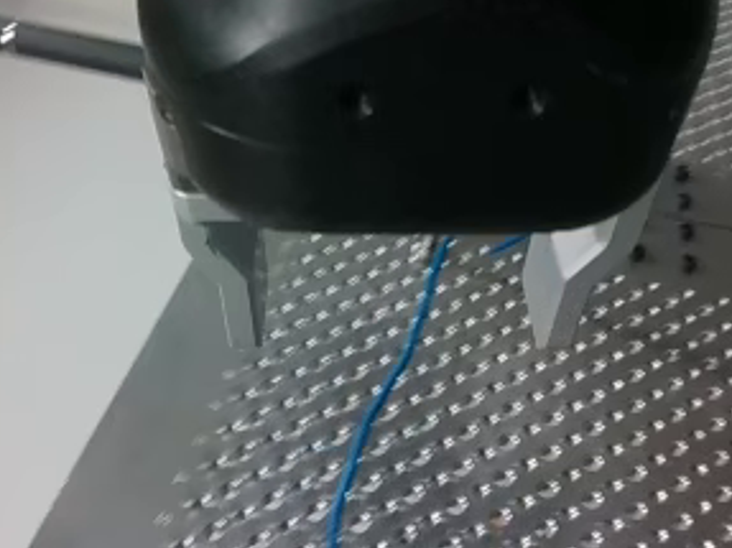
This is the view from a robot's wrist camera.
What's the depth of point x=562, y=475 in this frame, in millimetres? approximately 369 millimetres
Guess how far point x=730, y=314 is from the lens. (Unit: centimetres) approximately 45.1 centimetres
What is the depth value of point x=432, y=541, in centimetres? approximately 33.9 centimetres
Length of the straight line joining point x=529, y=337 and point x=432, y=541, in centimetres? approximately 13.4 centimetres
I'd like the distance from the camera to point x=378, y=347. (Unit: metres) approximately 0.412 metres
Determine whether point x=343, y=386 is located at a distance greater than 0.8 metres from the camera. no
